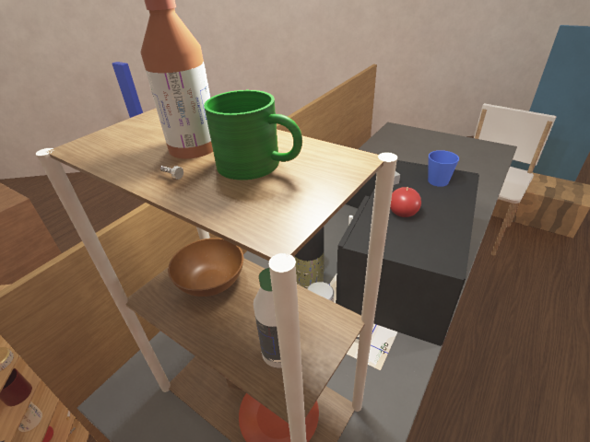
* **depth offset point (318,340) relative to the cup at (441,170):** -0.43 metres.
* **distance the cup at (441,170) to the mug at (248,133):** 0.80 metres.
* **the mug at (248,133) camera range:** 0.37 metres.
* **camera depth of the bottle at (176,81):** 0.39 metres.
